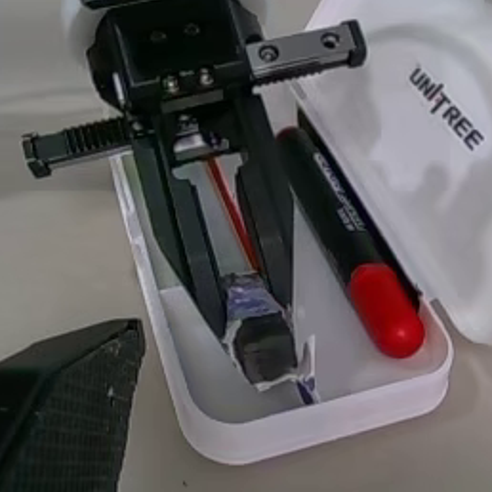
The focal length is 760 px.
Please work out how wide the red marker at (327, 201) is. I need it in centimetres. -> About 2.0cm.
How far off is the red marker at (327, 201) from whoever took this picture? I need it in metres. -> 0.290m, roughly.
